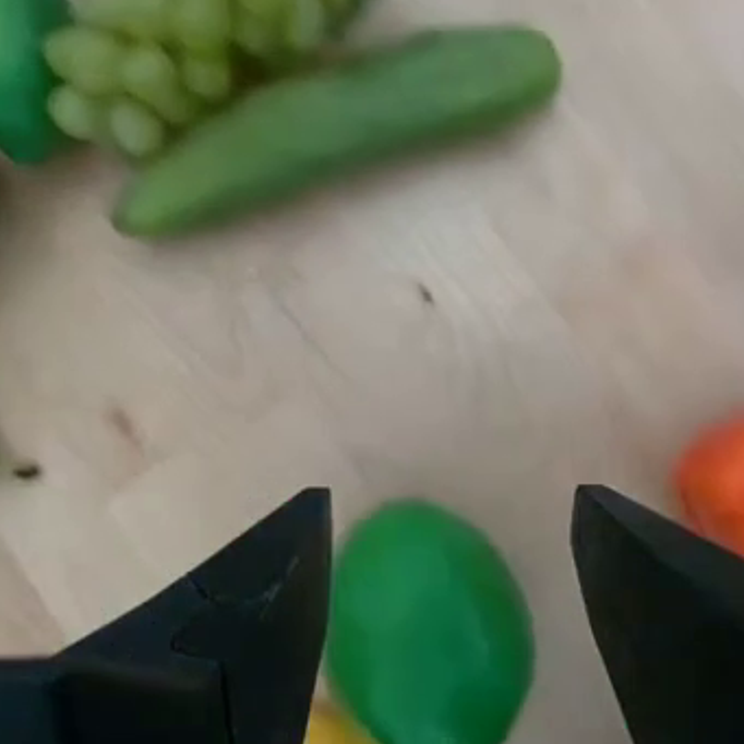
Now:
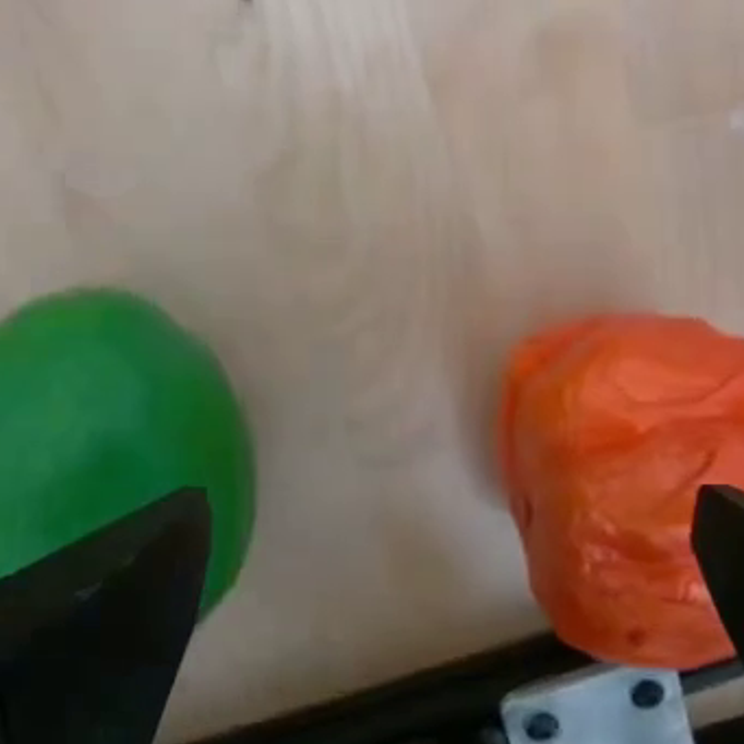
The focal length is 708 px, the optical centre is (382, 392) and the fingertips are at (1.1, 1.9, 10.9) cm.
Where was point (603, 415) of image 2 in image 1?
out of view
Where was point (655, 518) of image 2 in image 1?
out of view
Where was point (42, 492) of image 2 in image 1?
[398, 625]
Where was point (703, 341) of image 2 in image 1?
out of view
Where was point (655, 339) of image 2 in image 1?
out of view
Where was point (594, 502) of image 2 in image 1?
out of view
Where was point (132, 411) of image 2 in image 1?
[441, 571]
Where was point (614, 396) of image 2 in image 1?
out of view
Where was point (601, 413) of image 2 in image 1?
out of view
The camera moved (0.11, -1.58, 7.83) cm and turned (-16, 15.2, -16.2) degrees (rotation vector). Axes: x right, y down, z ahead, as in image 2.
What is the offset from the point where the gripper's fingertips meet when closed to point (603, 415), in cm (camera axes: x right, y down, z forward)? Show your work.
Same point in image 1: out of view, so can't triangulate
Depth by eye ≈ 13.2 cm
Right of the camera = (x - centre x) * depth / focal length = (603 - 382) * 13.2 / 708 = 4.1 cm
Down from the camera = (y - centre y) * depth / focal length = (415 - 392) * 13.2 / 708 = 0.4 cm
Offset = (right, down, depth) - fingertips = (4.1, 0.4, 13.2) - (1.1, 1.9, 10.9) = (3.0, -1.5, 2.3) cm
Between the fingers? no
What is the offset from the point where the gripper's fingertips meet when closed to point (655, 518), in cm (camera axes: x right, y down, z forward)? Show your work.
Same point in image 1: out of view, so can't triangulate
Depth by eye ≈ 12.6 cm
Right of the camera = (x - centre x) * depth / focal length = (655 - 382) * 12.6 / 708 = 4.9 cm
Down from the camera = (y - centre y) * depth / focal length = (518 - 392) * 12.6 / 708 = 2.2 cm
Offset = (right, down, depth) - fingertips = (4.9, 2.2, 12.6) - (1.1, 1.9, 10.9) = (3.8, 0.3, 1.7) cm
Between the fingers? maybe
